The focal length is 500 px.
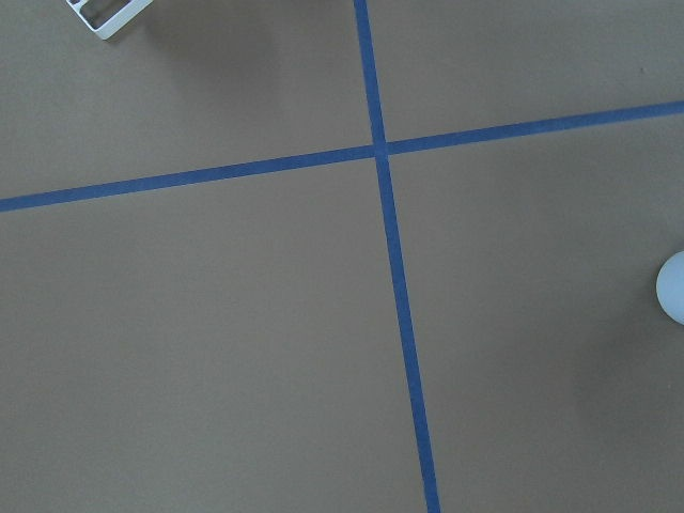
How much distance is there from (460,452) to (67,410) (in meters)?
0.302

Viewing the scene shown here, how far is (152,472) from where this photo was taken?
1.249ft

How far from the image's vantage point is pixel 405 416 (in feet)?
1.228

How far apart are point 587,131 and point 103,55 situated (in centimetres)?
37.9

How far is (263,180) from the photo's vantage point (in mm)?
383

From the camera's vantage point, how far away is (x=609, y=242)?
37.2 cm

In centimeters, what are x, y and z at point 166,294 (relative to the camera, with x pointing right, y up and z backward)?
(-13.6, -2.7, -38.4)

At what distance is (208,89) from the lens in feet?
1.269

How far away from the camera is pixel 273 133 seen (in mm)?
384

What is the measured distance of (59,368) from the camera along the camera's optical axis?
1.265 feet

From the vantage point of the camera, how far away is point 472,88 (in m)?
0.379

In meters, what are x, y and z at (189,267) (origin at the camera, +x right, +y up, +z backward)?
(-0.118, -0.006, -0.384)

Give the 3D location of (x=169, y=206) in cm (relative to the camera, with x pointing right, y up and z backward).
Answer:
(-13.4, 4.1, -38.5)

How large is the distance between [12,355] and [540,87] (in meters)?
0.457

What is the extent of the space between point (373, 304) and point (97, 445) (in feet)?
0.784

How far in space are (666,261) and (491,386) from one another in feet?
0.527

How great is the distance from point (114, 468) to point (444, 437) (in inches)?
9.96

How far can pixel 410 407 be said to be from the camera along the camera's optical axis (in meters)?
0.374
